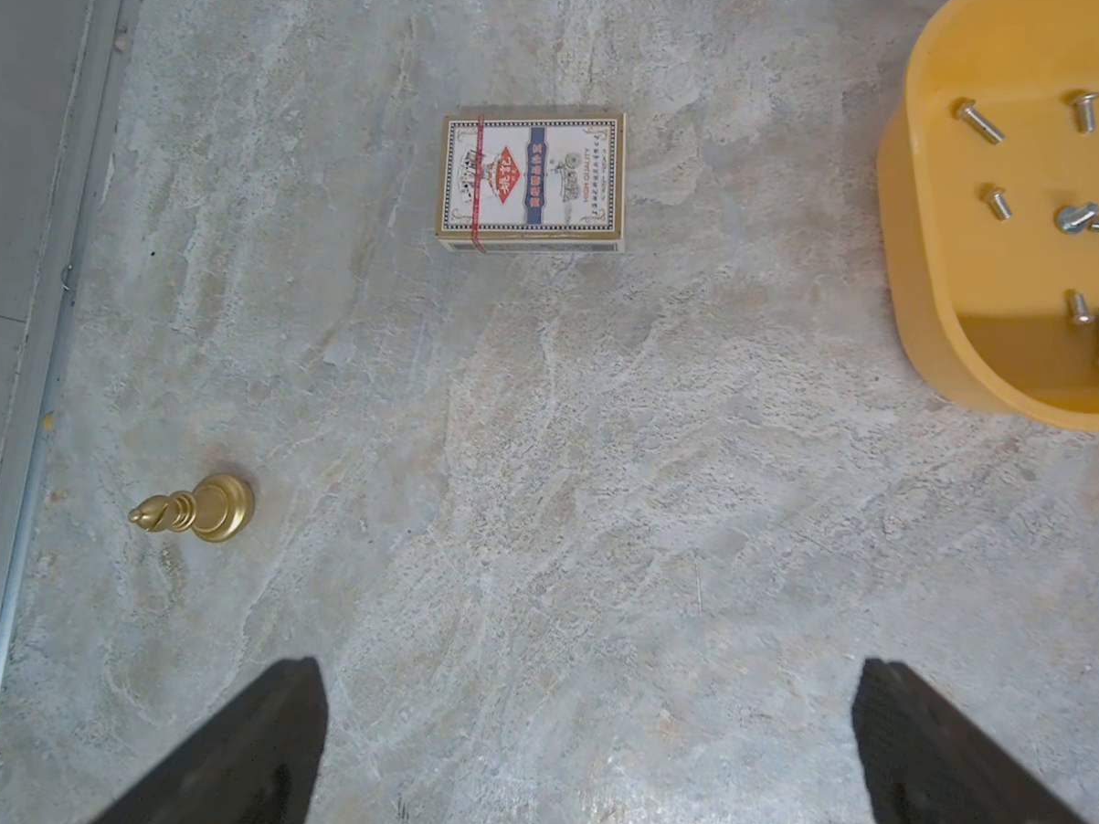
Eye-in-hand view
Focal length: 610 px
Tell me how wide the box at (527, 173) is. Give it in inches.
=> 2.3
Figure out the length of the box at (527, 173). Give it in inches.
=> 3.3
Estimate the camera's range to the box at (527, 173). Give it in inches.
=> 11.2
